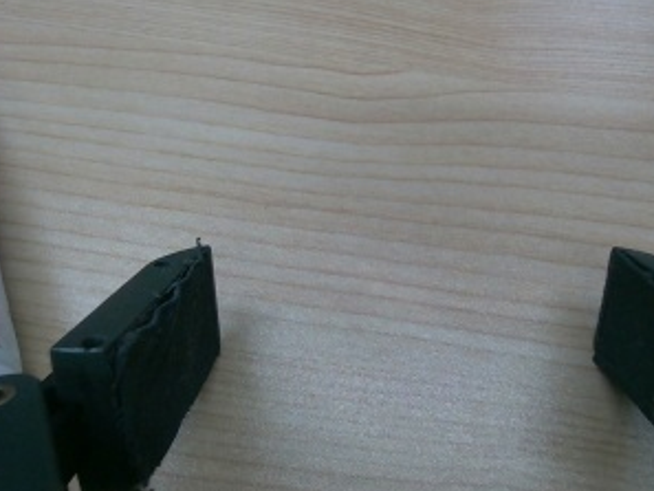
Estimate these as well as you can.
From the camera's viewpoint, the farther of the surface at (67, 29) and the surface at (511, 119) is the surface at (67, 29).
The 3D distance between the surface at (234, 7) and the surface at (245, 399) comes to 13 centimeters.
Seen from the camera, the surface at (234, 7) lies at a depth of 16 centimeters.
Along the camera's viewing axis, the surface at (467, 362) is 10 centimeters out.
